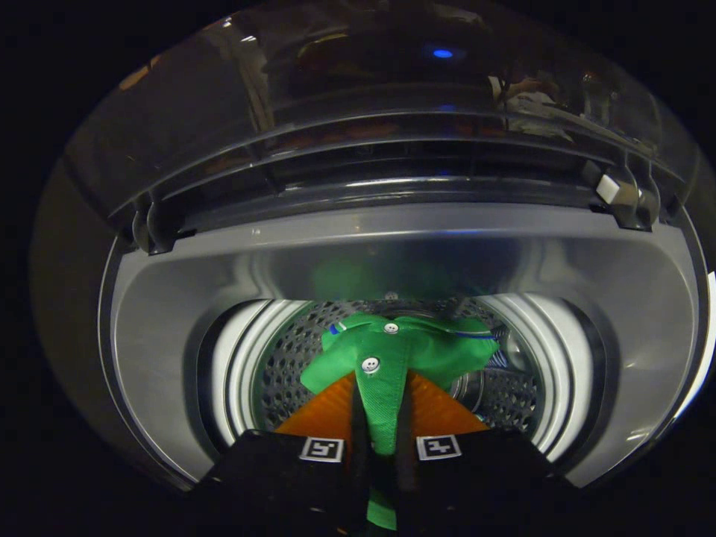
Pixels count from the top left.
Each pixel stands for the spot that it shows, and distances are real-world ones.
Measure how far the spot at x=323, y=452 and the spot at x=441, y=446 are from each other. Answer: 4.0 centimetres.
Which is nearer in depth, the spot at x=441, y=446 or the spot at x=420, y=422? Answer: The spot at x=441, y=446.
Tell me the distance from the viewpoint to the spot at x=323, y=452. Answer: 5.7 centimetres.
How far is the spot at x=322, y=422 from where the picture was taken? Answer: 8.4 centimetres.
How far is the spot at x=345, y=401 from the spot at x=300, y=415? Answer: 2.4 centimetres.
